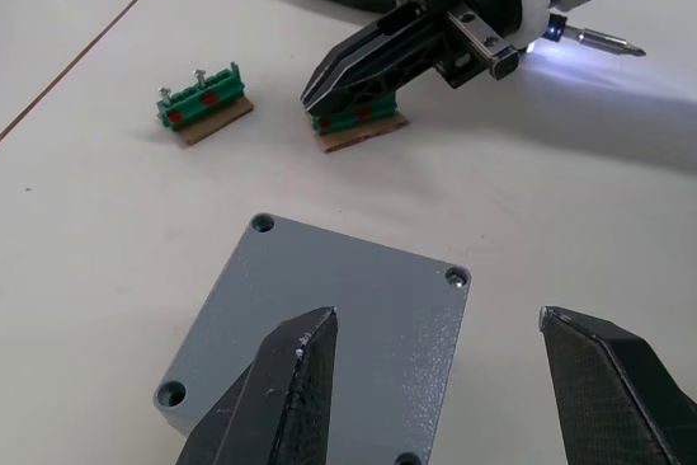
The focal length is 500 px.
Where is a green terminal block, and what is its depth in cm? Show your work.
Location: (219, 90)
Opposite edges: (159, 116), (239, 74)
Size in the image = sqrt((239 - 159)^2 + (116 - 74)^2) = 90 px
True size: about 4.7 cm
Depth = focal length * true size / size in the image = 500 * 4.7 / 90 = 26.1 cm
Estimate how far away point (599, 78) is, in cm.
32.4
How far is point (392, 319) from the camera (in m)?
0.15
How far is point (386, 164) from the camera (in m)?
0.26
